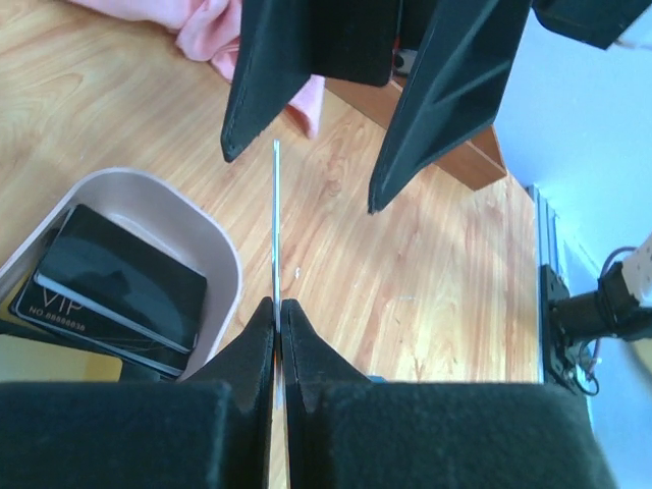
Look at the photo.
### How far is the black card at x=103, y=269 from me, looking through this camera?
It's 8.8 inches away.

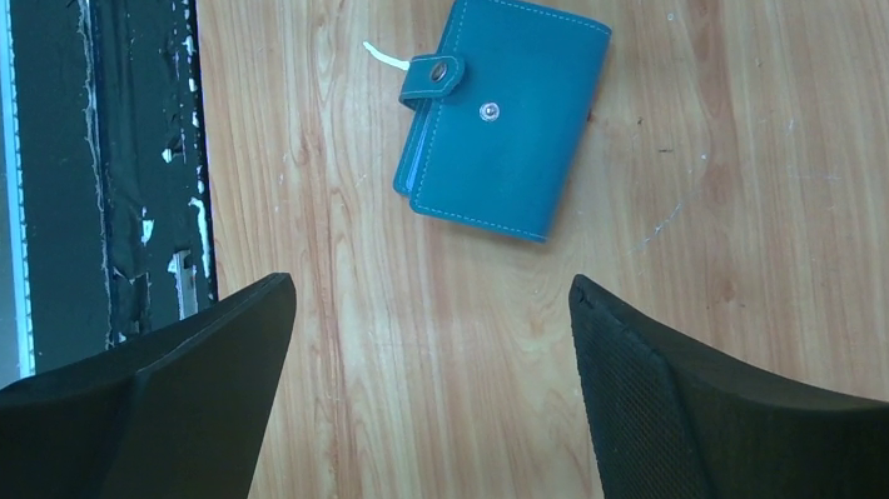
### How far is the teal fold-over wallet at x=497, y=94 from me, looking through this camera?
It's 9.5 inches away.

